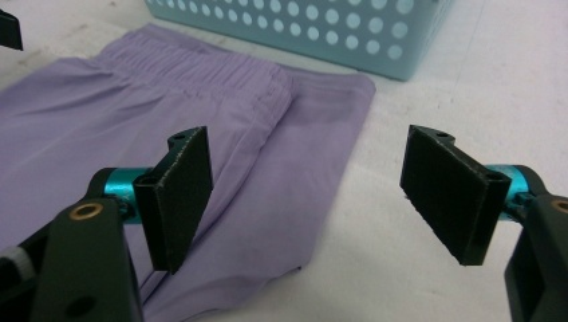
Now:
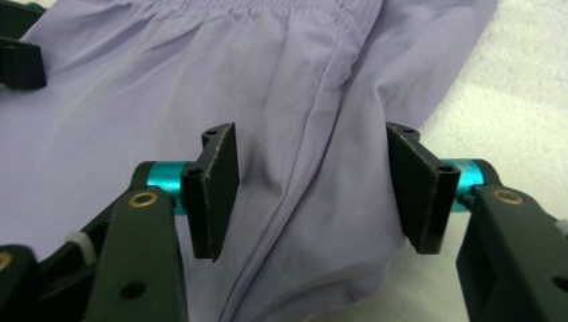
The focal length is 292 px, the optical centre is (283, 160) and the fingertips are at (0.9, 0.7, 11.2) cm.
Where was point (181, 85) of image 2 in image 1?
[137, 140]
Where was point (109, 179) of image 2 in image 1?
[63, 205]
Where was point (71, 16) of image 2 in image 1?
[61, 74]
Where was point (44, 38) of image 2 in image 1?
[32, 85]
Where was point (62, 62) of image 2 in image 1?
[40, 105]
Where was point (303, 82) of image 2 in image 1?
[223, 144]
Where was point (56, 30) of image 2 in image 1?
[45, 81]
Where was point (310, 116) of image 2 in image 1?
[225, 167]
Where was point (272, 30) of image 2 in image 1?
[210, 108]
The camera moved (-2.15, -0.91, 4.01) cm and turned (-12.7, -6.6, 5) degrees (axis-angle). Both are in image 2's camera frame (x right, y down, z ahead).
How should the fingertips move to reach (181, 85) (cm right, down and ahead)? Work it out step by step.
Same point in image 1: (137, 140)
Lens distortion: small, but the parallax is too slight for a reliable depth
Depth by eye: about 12.5 cm
Right of the camera = (x - centre x) * depth / focal length = (181 - 283) * 12.5 / 292 = -4.4 cm
Down from the camera = (y - centre y) * depth / focal length = (85 - 160) * 12.5 / 292 = -3.2 cm
Offset = (right, down, depth) - fingertips = (-4.4, -3.2, 12.5) - (0.9, 0.7, 11.2) = (-5.3, -3.9, 1.3) cm
Is that point where the fingertips would close? no
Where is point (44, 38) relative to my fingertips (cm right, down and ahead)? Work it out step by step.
Same point in image 1: (32, 85)
Lens distortion: small, but the parallax is too slight for a reliable depth
Depth by eye: about 15.9 cm
Right of the camera = (x - centre x) * depth / focal length = (44 - 283) * 15.9 / 292 = -13.0 cm
Down from the camera = (y - centre y) * depth / focal length = (38 - 160) * 15.9 / 292 = -6.6 cm
Offset = (right, down, depth) - fingertips = (-13.0, -6.6, 15.9) - (0.9, 0.7, 11.2) = (-13.9, -7.3, 4.7) cm
Is that point where the fingertips would close? no
